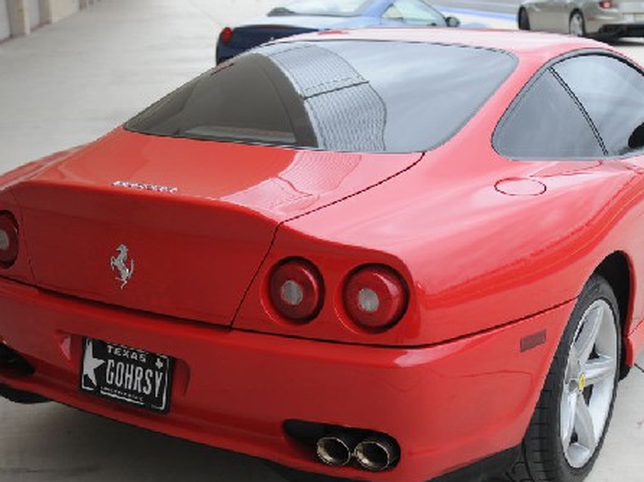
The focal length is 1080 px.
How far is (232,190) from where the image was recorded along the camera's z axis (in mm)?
2916

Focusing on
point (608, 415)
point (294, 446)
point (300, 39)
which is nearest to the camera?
point (294, 446)

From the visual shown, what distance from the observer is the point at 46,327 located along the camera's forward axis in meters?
3.09

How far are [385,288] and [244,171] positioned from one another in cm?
69

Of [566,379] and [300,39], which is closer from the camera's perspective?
[566,379]

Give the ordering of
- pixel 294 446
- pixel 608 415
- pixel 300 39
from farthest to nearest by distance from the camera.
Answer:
pixel 300 39
pixel 608 415
pixel 294 446

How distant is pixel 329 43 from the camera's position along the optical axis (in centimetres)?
407

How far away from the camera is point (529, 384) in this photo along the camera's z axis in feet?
9.56

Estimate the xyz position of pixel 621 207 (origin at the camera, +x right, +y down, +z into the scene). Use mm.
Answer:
(951, -105, 3393)

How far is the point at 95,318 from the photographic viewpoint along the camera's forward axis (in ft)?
9.74

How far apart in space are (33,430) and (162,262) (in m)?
1.25

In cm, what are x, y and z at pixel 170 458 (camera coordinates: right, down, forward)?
(-49, 71, 355)

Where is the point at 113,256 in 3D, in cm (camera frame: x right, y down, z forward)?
(-57, 4, 296)

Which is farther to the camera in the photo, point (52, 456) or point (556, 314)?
point (52, 456)

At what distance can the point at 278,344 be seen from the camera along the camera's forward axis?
2695 mm

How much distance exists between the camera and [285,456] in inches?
109

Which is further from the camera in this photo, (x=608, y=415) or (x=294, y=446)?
(x=608, y=415)

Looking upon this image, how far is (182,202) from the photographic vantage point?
9.32 feet

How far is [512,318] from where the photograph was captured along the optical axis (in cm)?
284

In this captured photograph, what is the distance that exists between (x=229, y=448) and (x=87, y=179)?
886 millimetres

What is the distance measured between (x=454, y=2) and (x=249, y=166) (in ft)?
151

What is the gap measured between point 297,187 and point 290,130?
0.49m

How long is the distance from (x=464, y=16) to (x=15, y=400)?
32.5 meters
